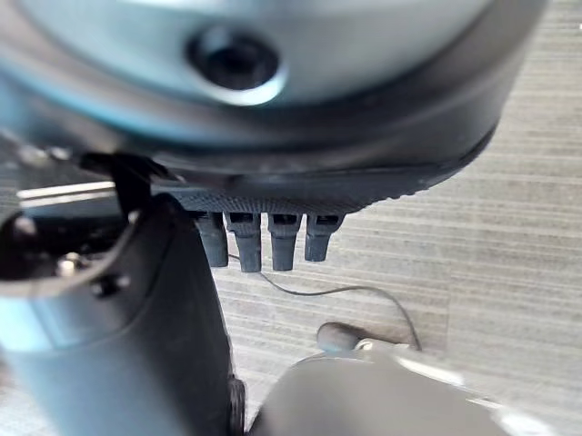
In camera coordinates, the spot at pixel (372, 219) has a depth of 0.605 meters.
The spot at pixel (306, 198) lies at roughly 0.083 meters from the camera.
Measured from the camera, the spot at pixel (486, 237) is 0.553 meters away.
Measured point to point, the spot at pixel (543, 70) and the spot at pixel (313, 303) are 0.676 meters apart.
